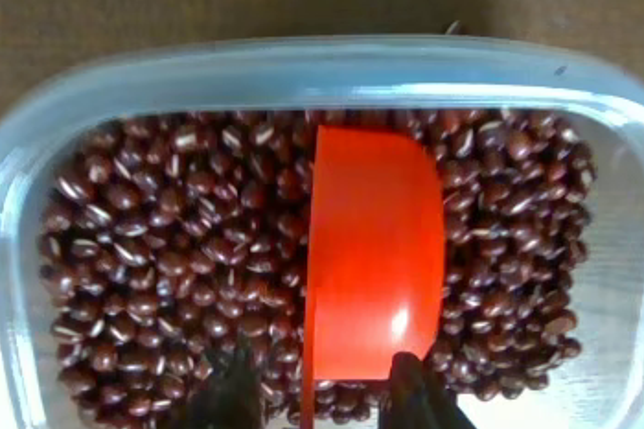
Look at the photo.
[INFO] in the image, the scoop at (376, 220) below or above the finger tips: above
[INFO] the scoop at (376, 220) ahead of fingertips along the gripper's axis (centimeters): 3.0
